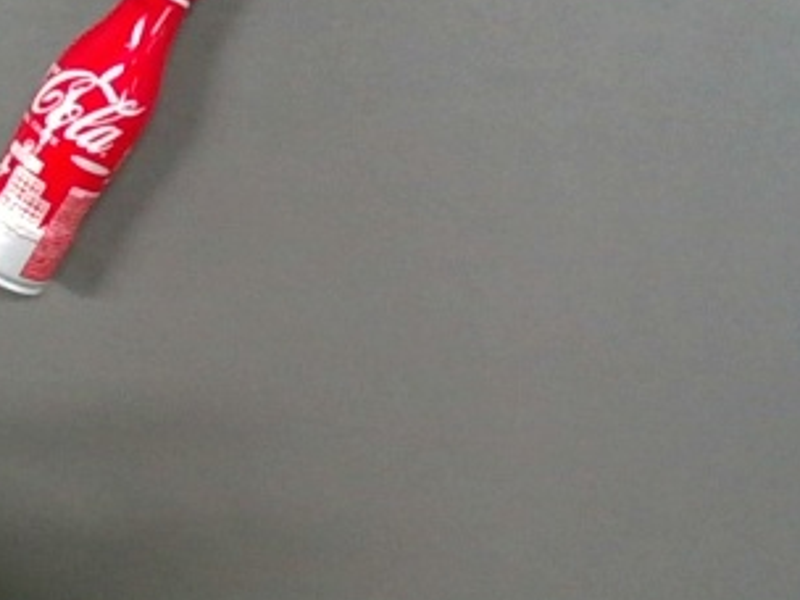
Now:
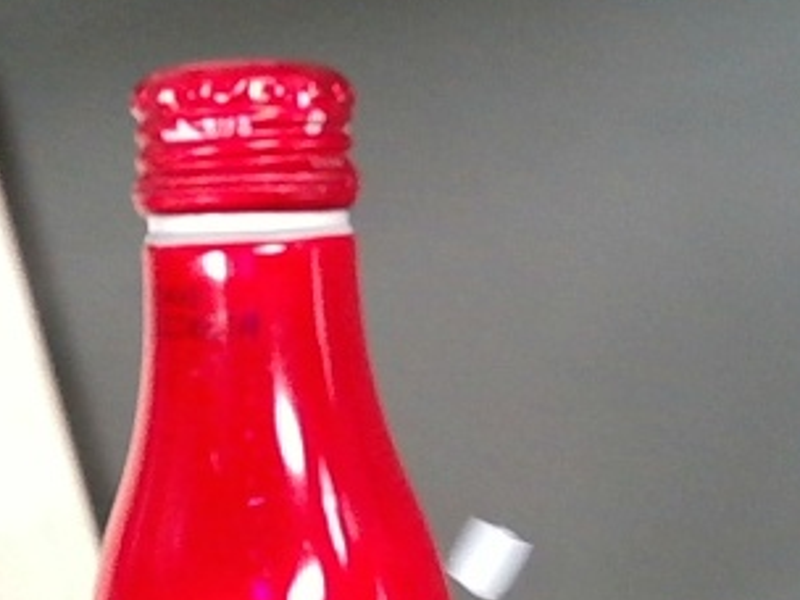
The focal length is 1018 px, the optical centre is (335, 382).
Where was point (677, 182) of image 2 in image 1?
out of view
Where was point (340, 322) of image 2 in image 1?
moved
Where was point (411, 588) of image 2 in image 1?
moved
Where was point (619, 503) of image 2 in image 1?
[180, 147]
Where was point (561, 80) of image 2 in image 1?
out of view
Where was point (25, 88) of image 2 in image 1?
out of view
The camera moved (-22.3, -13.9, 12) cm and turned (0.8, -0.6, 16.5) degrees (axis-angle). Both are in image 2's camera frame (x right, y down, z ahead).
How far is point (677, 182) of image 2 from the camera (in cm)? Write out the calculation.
In image 1: out of view, so can't triangulate
Estimated depth ≈ 38.6 cm
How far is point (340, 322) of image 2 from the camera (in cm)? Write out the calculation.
In image 1: it moved, so can't triangulate
Estimated depth ≈ 12.2 cm
